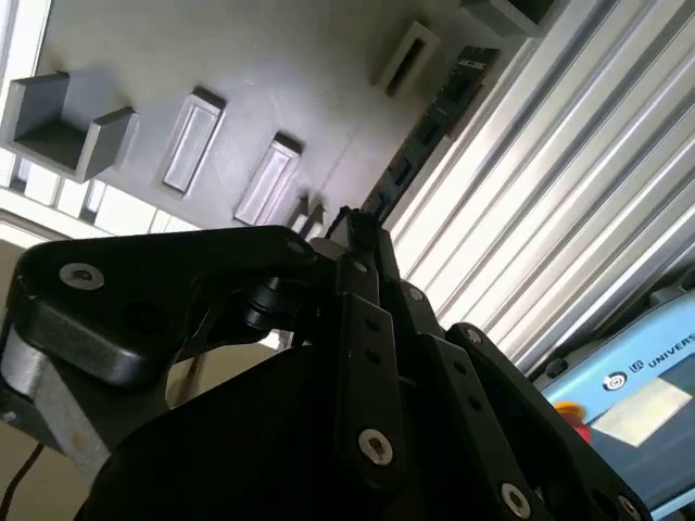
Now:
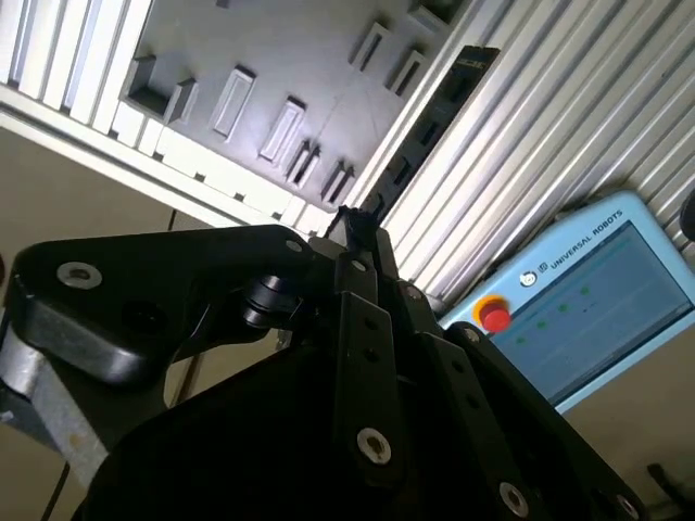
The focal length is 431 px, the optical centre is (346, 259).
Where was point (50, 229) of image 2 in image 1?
out of view
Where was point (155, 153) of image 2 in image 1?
[85, 211]
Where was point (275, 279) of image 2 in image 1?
moved
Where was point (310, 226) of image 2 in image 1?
hidden
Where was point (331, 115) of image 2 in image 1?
[341, 160]
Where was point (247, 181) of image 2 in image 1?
hidden
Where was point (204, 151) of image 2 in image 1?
[154, 212]
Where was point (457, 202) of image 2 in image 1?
[516, 274]
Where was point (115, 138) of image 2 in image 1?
[22, 192]
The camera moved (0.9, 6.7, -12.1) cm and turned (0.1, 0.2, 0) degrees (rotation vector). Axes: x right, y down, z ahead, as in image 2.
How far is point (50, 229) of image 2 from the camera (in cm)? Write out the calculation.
Match in image 1: out of view, so can't triangulate
Depth ≈ 41.2 cm
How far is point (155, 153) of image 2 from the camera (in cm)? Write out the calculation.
Match in image 1: (85, 211)
Lens distortion: small
Corrected for the turn = (85, 211) rotated by (-0.1, -0.2, 0) degrees = (83, 212)
Shift in x = 83 - 155 = -72 px
Pixels from centre = 83 - 346 = -263 px
Depth = (focal length · move right - pixels from centre · move ahead) / shift = (431 · 0.9 - (-263) · (-12.1)) / (-72) = (387.9 - 3182.3) / (-72) = -2794.4 / (-72) = 38.8 cm
